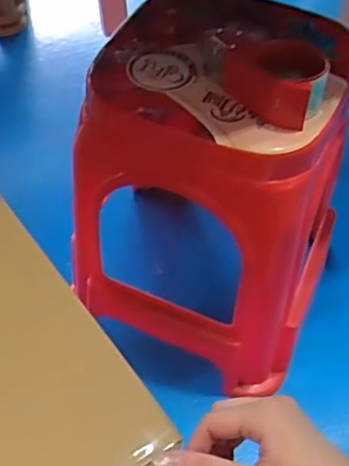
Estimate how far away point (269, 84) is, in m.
0.606
